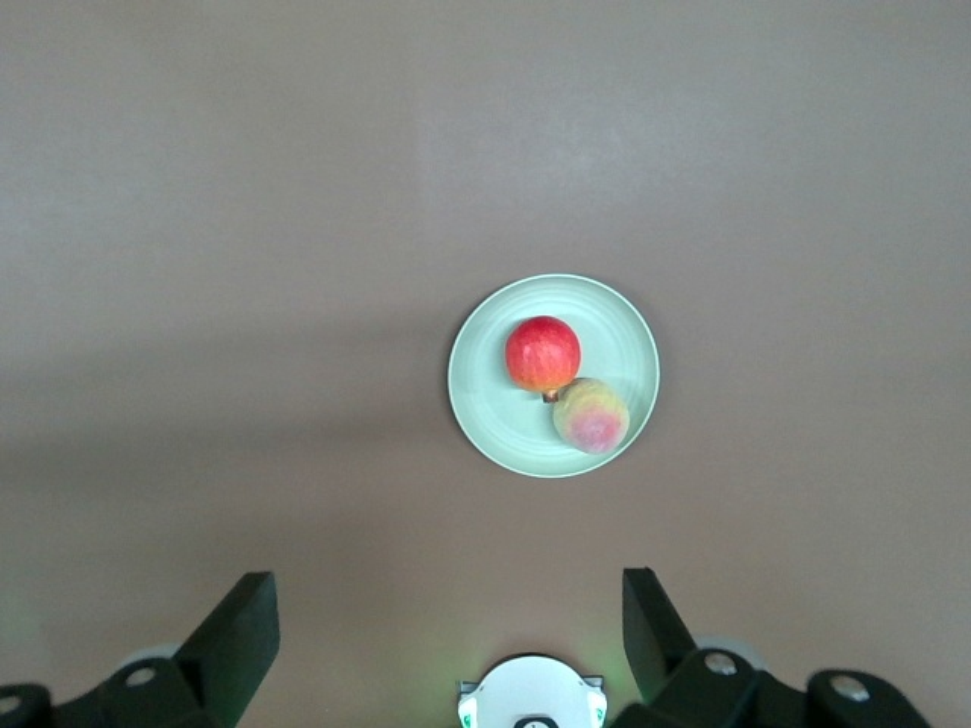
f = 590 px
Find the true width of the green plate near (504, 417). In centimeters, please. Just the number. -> 23.0
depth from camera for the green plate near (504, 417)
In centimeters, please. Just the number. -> 65.9
